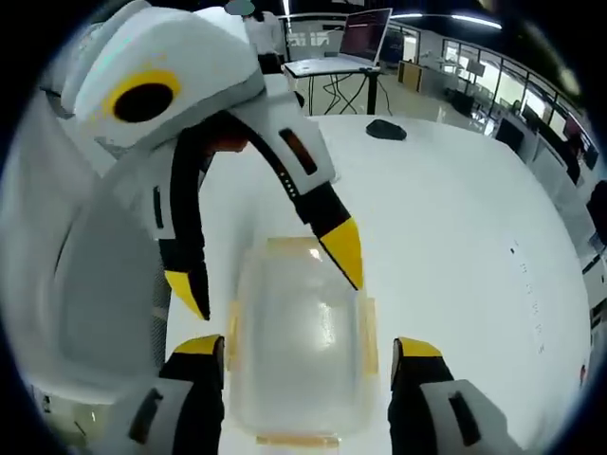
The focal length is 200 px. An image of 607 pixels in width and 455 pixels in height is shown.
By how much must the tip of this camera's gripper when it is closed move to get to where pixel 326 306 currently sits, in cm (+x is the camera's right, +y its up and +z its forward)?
(1.4, -2.0, 9.2)

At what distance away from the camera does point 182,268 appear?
116 mm

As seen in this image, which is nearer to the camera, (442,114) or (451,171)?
(451,171)

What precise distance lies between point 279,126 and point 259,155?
1.167ft

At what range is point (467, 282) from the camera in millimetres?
210

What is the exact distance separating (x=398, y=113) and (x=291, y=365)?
311.3 centimetres

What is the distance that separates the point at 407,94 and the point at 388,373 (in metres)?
4.516

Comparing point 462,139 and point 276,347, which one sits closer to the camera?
point 276,347

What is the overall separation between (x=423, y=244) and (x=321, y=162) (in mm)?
231

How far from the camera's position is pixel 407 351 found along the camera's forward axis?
8.2 cm

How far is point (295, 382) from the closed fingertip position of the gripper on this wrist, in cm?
10.9

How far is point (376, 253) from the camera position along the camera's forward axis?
251 mm

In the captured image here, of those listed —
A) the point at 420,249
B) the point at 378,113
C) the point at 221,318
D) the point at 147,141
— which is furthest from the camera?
the point at 378,113

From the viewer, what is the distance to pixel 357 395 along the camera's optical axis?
0.524ft

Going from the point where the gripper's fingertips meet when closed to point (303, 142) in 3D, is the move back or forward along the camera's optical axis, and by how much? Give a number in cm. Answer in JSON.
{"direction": "back", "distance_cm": 4.0}

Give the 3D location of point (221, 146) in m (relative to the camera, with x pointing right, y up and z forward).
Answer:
(-0.057, 0.065, 0.118)

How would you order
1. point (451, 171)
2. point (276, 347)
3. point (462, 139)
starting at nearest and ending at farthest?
point (276, 347), point (451, 171), point (462, 139)

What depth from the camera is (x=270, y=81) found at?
7.4 centimetres

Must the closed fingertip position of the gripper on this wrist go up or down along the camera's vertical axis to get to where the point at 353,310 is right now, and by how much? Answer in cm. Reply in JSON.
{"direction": "down", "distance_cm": 2.4}

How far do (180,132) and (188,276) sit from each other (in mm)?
92

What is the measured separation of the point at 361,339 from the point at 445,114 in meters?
4.008

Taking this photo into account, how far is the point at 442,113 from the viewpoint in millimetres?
2348

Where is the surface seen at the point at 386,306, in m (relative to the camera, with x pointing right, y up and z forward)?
(0.096, -0.077, 0.212)

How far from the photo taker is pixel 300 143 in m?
0.088

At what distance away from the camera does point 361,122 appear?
46.4cm

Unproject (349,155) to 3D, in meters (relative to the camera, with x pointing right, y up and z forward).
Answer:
(0.091, 0.173, 0.373)
